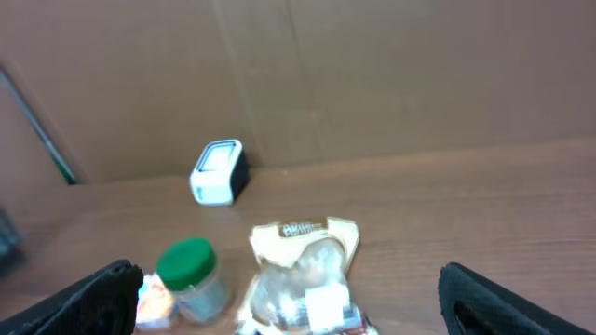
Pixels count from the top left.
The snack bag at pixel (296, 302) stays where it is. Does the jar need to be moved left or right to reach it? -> Right
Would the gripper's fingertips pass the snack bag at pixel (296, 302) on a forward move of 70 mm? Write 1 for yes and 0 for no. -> 0
